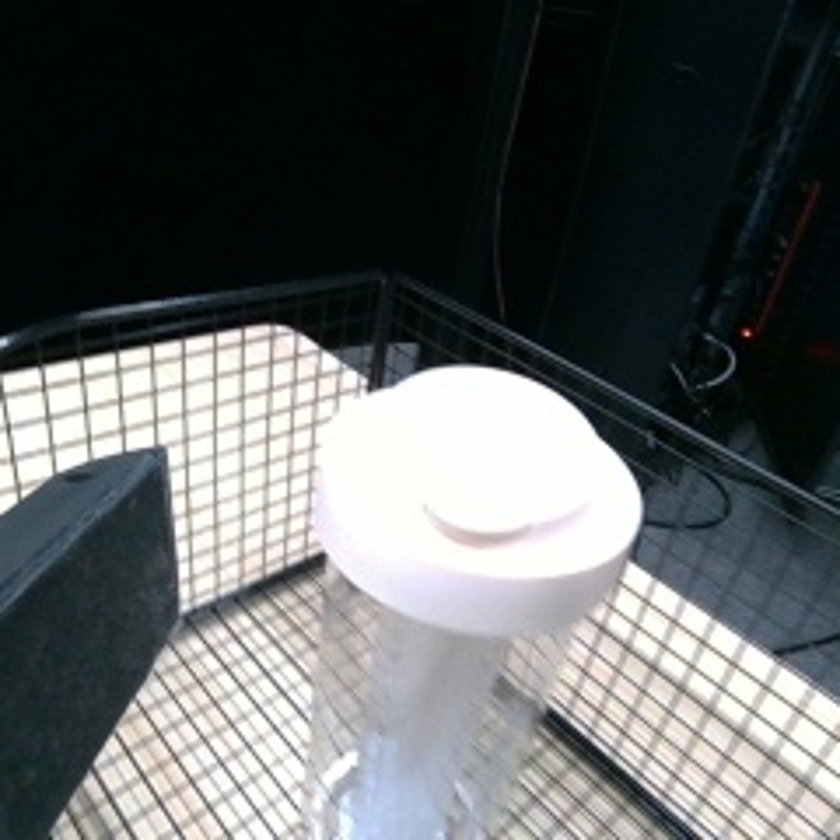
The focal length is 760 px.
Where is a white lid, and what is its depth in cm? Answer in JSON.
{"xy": [474, 498], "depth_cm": 16.8}
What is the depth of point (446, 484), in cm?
17.0
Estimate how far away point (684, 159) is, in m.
1.44
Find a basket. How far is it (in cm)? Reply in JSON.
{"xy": [694, 701], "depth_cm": 37.8}
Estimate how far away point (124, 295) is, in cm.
122.0
